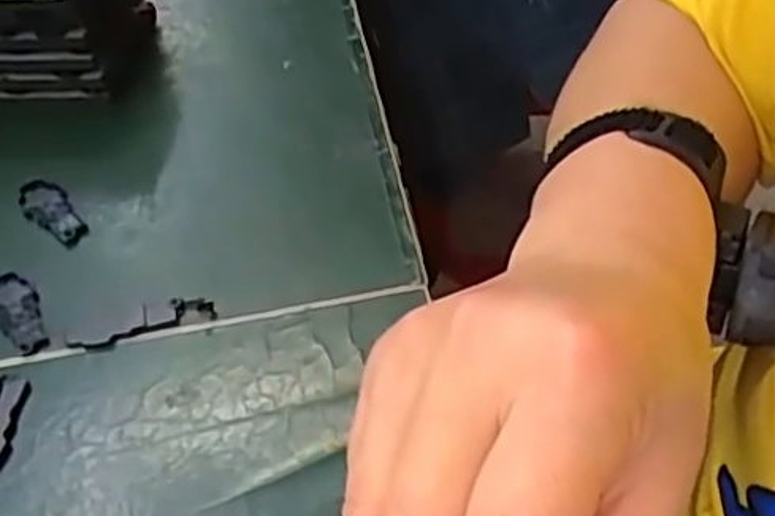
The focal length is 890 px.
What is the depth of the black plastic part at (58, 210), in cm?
35.8
